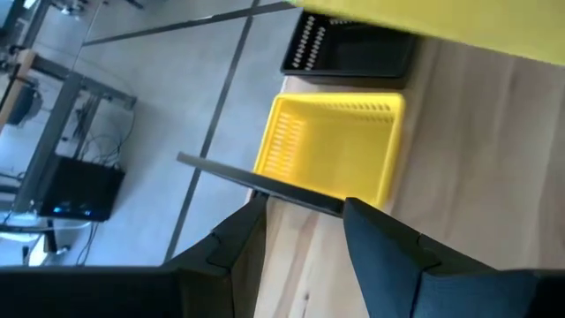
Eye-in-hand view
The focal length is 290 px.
Is the gripper currently left of the yellow basket near 328,150?
A: Yes B: No
A
Looking at the image, is the black basket near 344,52 to the left or to the right of the gripper's fingertips?
A: right B: left
A
Is advancing the gripper 17 centimeters too little to take its fingertips up to the yellow basket near 328,150?
A: Yes B: No
A
Based on this camera view, which vertical direction (up or down) moves the gripper away from the black basket near 344,52?
A: up B: down
B
As seen in the frame, should the yellow basket near 328,150 be carried up or down to reach the black basket near 344,52?
A: up B: down
A
